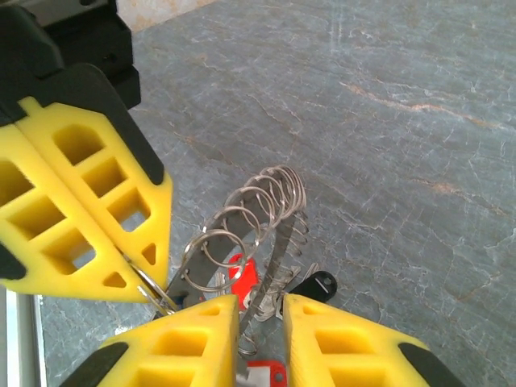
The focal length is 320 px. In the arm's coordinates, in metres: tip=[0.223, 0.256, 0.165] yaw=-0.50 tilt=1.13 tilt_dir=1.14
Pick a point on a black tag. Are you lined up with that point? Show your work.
Black tag: pixel (314, 284)
Spot straight below the gripper: (294, 381)
Gap right in the image ~ 0.021 m
Gap up in the image ~ 0.060 m
Image right, in the arm's axes = (cos(yaw), sin(yaw)) = (cos(-0.50), sin(-0.50)) = (0.878, -0.479)
Image up, in the arm's axes = (-sin(yaw), cos(yaw)) = (0.479, 0.878)
Move = gap right * image right + gap up * image up = 0.021 * (0.878, -0.479) + 0.060 * (0.479, 0.878) = (0.047, 0.043) m
Target = tip + move = (0.223, 0.256) + (0.047, 0.043) = (0.270, 0.299) m
Distance to move = sqrt(0.047**2 + 0.043**2) = 0.064 m
Lined up (within 0.02 m)? 0.064 >= 0.02, so no
